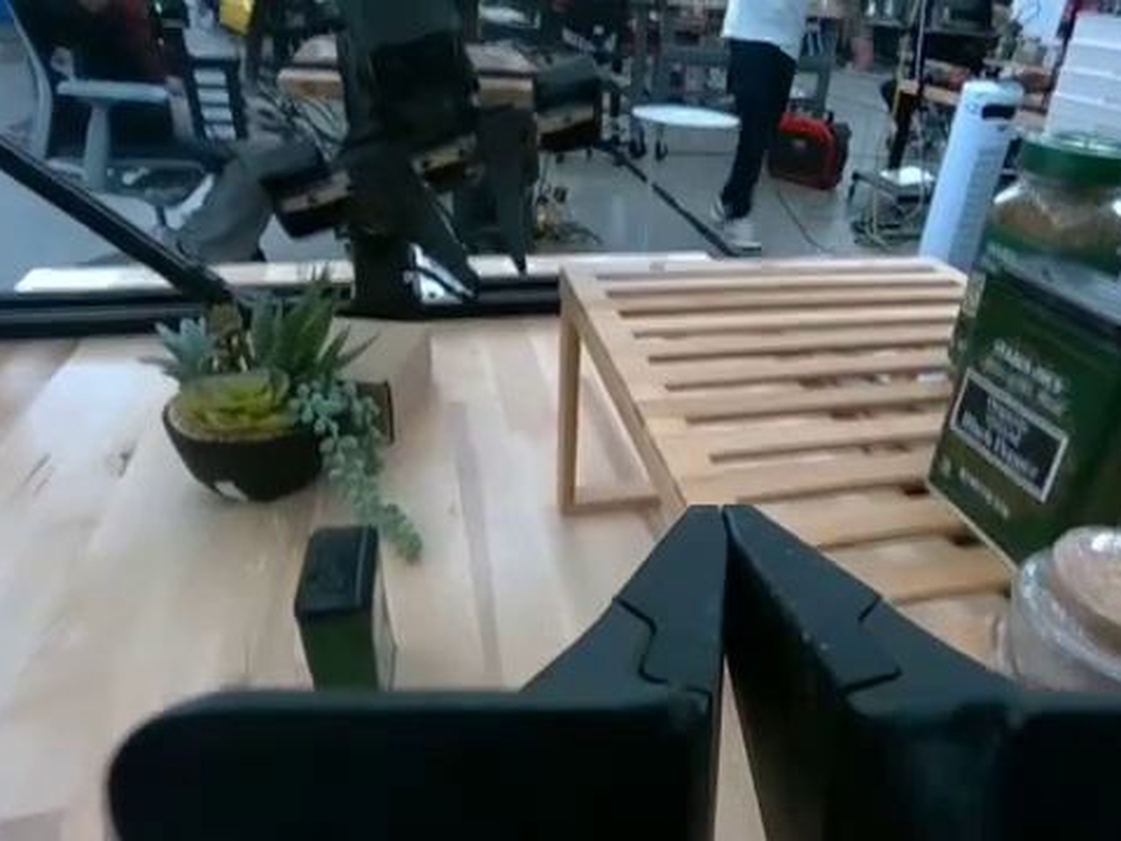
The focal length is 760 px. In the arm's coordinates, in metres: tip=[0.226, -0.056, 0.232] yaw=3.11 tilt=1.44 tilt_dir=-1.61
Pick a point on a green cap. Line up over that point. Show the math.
Green cap: pixel (1082, 160)
Where the gripper would land: below the picture
Error right in the picture: about 0.146 m
Error up in the picture: about 0.202 m
Picture right, in the arm's axes = (cos(yaw), sin(yaw)) = (cos(3.11), sin(3.11)) = (-1.000, 0.032)
Picture up, in the arm's axes = (-sin(yaw), cos(yaw)) = (-0.032, -1.000)
Move = error right * picture right + error up * picture up = 0.146 * (-1.000, 0.032) + 0.202 * (-0.032, -1.000) = (-0.152, -0.197) m
Target = tip + move = (0.226, -0.056) + (-0.152, -0.197) = (0.074, -0.253) m
Length of the move = sqrt((-0.152)^2 + (-0.197)^2) = 0.249 m
Already lined up (within 0.02 m)? 0.249 >= 0.02, so no
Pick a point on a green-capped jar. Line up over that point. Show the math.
Green-capped jar: pixel (1061, 213)
Where the gripper would land: below the picture
Error right in the picture: about 0.144 m
Error up in the picture: about 0.202 m
Picture right, in the arm's axes = (cos(yaw), sin(yaw)) = (cos(3.11), sin(3.11)) = (-1.000, 0.032)
Picture up, in the arm's axes = (-sin(yaw), cos(yaw)) = (-0.032, -1.000)
Move = error right * picture right + error up * picture up = 0.144 * (-1.000, 0.032) + 0.202 * (-0.032, -1.000) = (-0.150, -0.197) m
Target = tip + move = (0.226, -0.056) + (-0.150, -0.197) = (0.076, -0.253) m
Length of the move = sqrt((-0.150)^2 + (-0.197)^2) = 0.248 m
Already lined up (within 0.02 m)? 0.248 >= 0.02, so no
